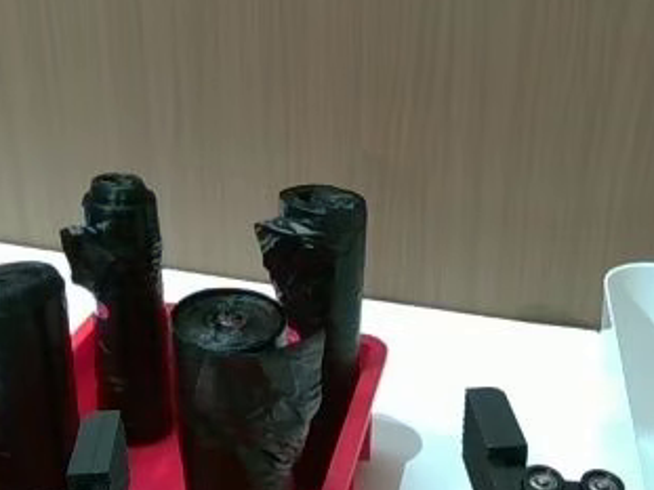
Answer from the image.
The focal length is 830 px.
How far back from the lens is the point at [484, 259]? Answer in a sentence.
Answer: The distance from the camera to the point at [484, 259] is 62.2 centimetres.
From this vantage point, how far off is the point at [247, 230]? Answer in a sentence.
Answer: The camera is separated from the point at [247, 230] by 66.5 centimetres.
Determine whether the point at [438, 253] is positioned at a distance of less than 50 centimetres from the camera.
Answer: no
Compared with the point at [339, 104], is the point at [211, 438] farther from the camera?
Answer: no
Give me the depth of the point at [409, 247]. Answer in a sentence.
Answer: The z-distance from the camera to the point at [409, 247] is 63.4 centimetres.
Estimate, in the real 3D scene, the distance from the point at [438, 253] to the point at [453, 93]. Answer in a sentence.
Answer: The 3D distance between the point at [438, 253] and the point at [453, 93] comes to 12.5 centimetres.
